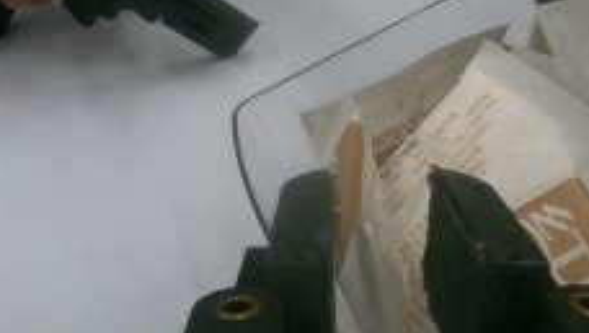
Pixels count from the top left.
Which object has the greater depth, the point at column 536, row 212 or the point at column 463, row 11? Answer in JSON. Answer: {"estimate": "point at column 463, row 11"}
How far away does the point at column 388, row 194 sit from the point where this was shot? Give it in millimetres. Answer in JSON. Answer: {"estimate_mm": 142}
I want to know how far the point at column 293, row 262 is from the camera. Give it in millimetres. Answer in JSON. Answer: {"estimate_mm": 75}
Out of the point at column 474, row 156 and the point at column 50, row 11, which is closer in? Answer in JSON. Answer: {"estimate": "point at column 474, row 156"}
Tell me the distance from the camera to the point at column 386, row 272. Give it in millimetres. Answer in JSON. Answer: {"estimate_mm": 131}
